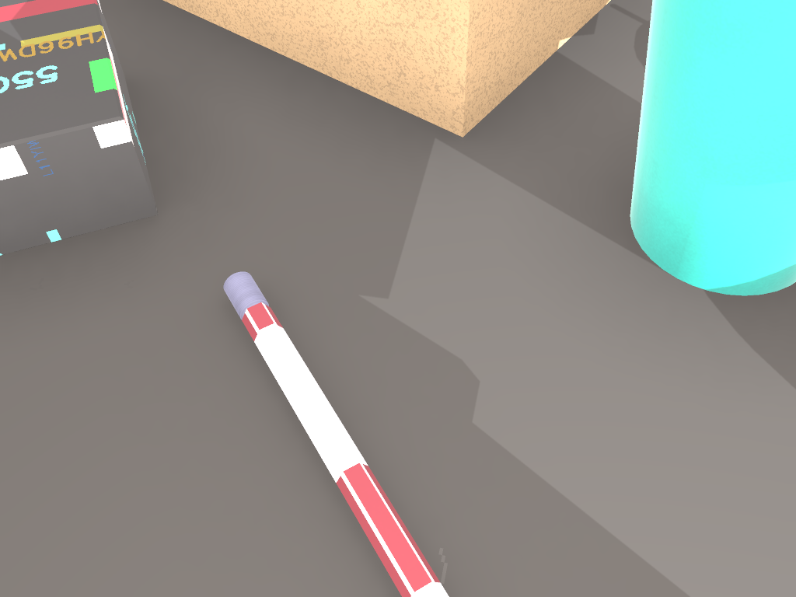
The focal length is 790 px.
Depth estimate for the point at (391, 289), please. (Unit: m) Tell me briefly.
=> Around 0.222 m.
Depth estimate for the point at (435, 39), please. (Unit: m) Tell me briefly.
=> Around 0.241 m.
Depth estimate for the point at (468, 77), please. (Unit: m) Tell me briefly.
=> Around 0.245 m.
Depth estimate for the point at (246, 473), please. (Unit: m) Tell me briefly.
=> Around 0.187 m.
Depth estimate for the point at (455, 365), please. (Unit: m) Tell me briefly.
=> Around 0.205 m.
